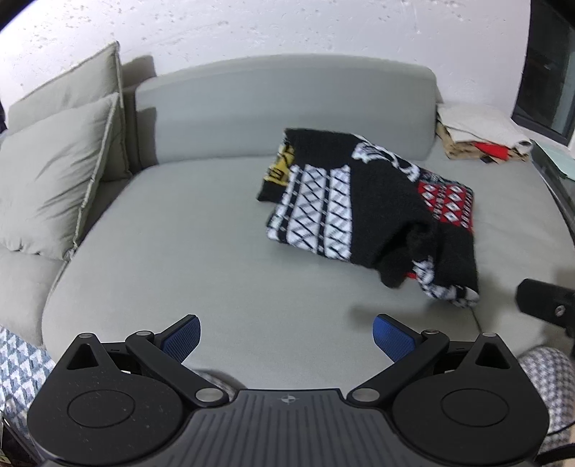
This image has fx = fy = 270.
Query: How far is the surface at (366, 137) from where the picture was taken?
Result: roughly 614 mm
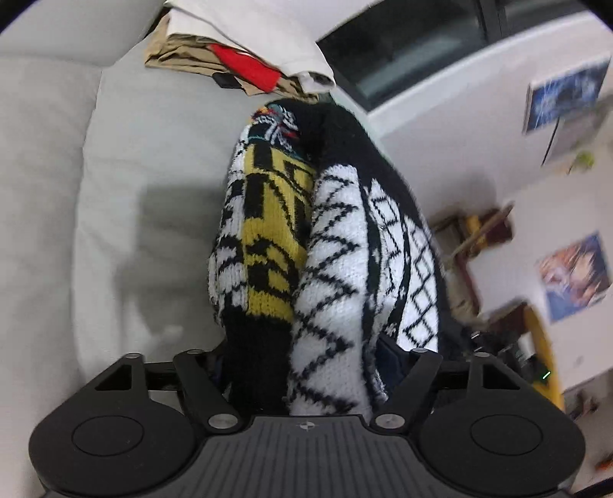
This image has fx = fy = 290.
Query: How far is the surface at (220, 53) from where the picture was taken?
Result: roughly 264 mm
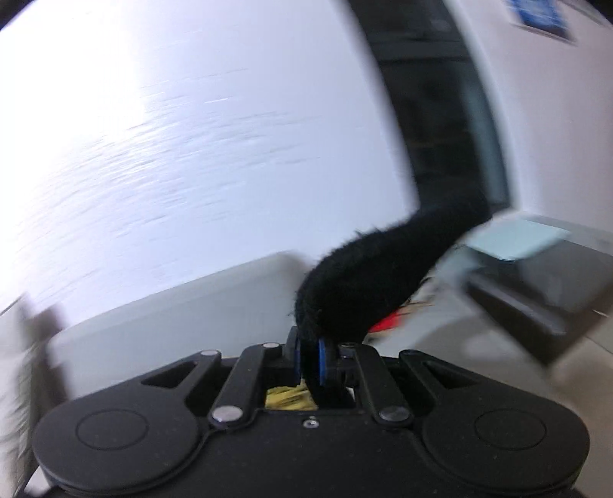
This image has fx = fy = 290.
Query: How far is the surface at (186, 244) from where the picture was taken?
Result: roughly 671 mm
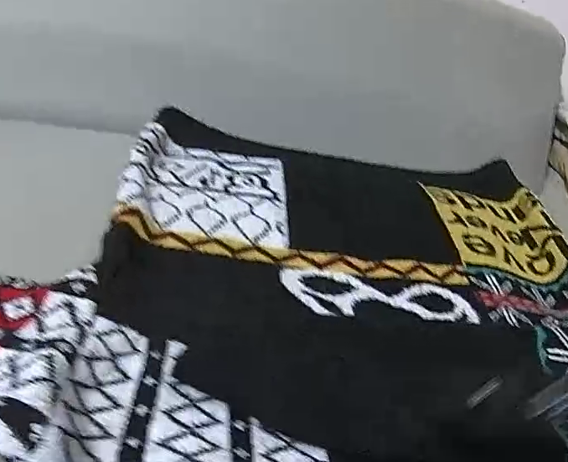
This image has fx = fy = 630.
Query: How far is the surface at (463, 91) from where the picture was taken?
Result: roughly 719 mm
